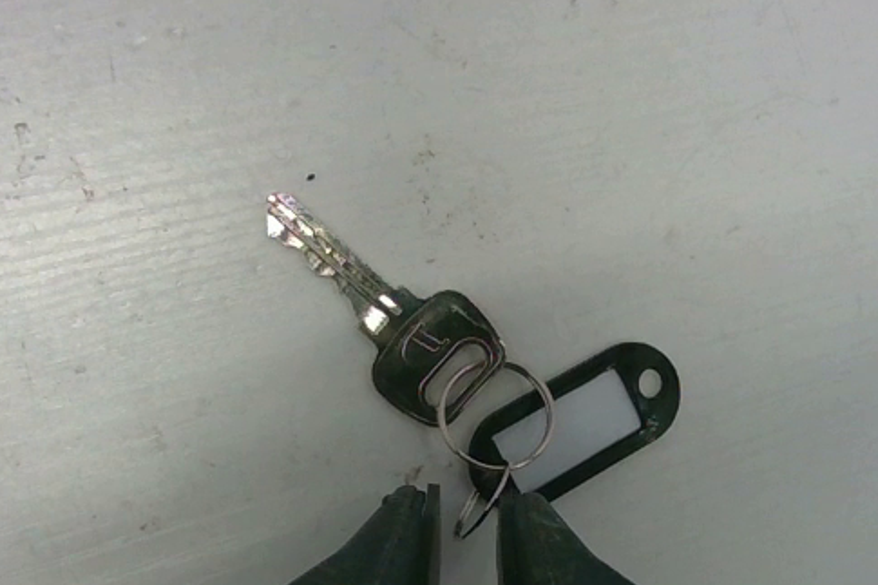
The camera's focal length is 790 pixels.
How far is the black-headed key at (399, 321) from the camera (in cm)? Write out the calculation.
True span ≈ 5.3 cm
Endpoints: (271, 193), (471, 393)
Span in the image = √((471 - 271)² + (393 - 193)²) = 283 px
Distance = focal length × true span / span in the image = 790 × 5.3 / 283 = 14.8 cm
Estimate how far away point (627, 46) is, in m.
0.158
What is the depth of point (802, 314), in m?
0.175
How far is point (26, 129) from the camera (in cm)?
13.2
